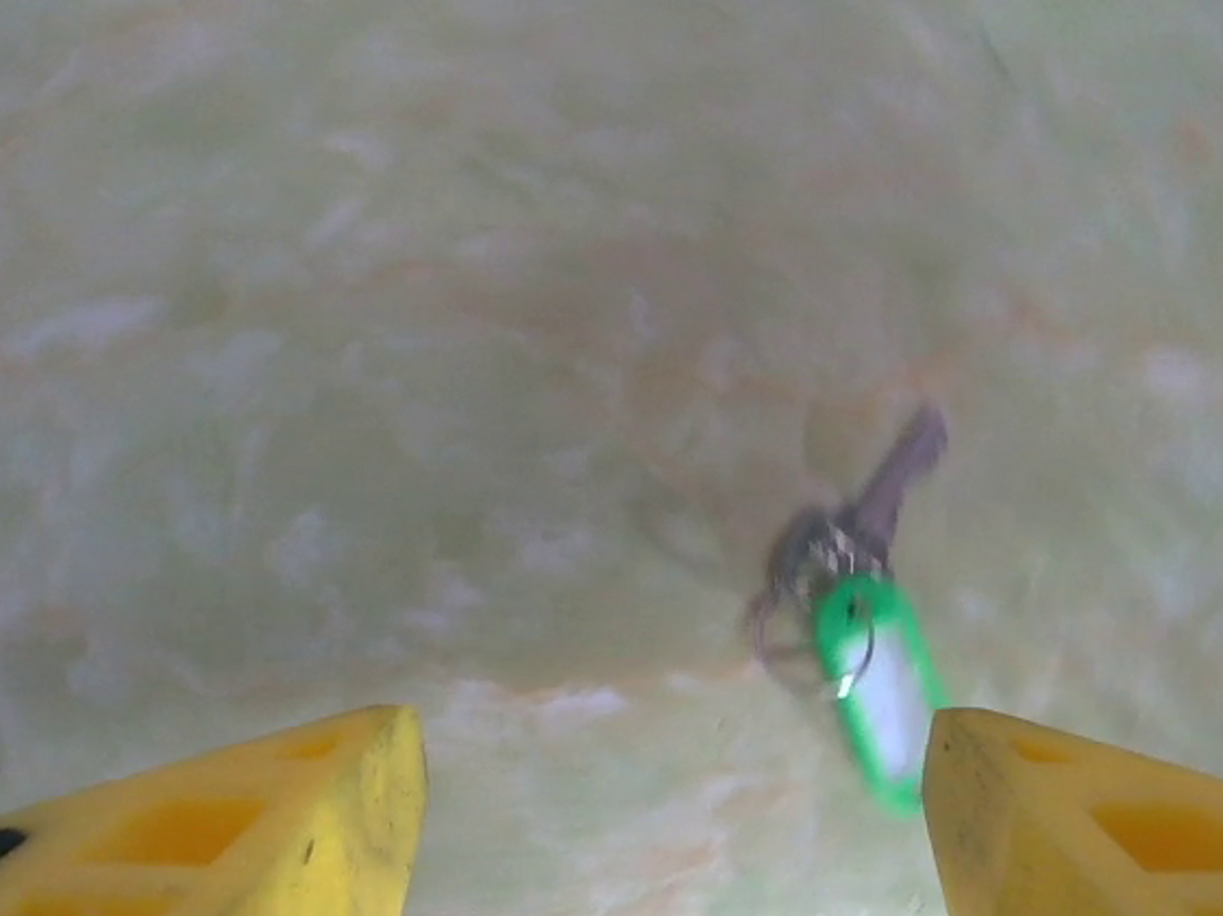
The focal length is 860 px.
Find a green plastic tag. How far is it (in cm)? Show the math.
Location: (888, 708)
Edges: (838, 711), (937, 675)
Size in the image = sqrt((937 - 838)^2 + (711 - 675)^2) = 105 px
Actual size ≈ 2.2 cm
Distance = focal length * actual size / size in the image = 860 * 2.2 / 105 = 18.0 cm
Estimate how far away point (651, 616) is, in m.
0.174
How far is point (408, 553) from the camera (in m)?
0.170
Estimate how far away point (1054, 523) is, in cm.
18.8
